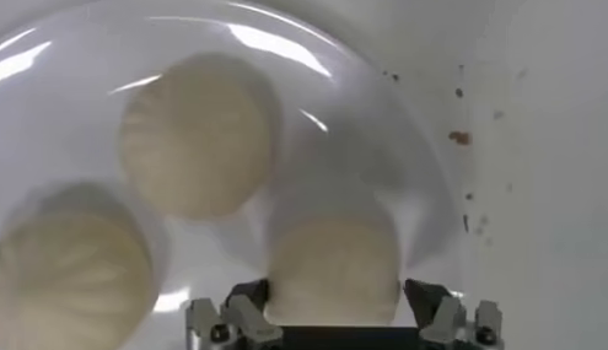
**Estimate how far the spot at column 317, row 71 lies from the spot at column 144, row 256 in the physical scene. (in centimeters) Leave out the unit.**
13.9

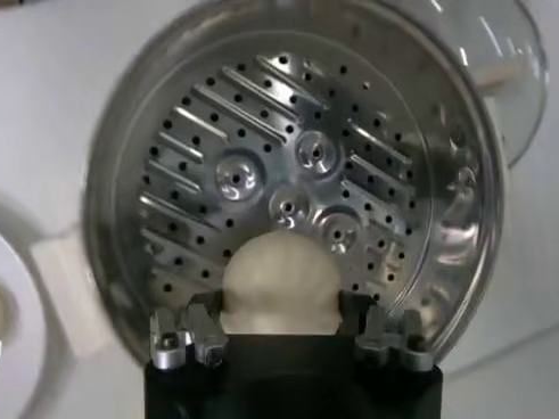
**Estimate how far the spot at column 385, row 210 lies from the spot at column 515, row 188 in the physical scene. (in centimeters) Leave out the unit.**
33.3

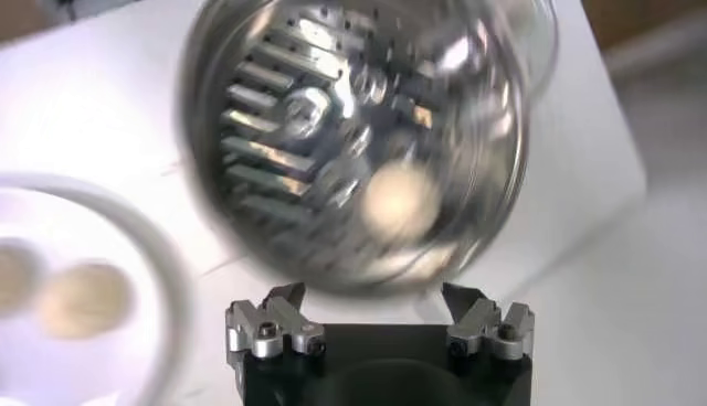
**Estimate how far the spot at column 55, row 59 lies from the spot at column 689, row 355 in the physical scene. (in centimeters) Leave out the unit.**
79.8

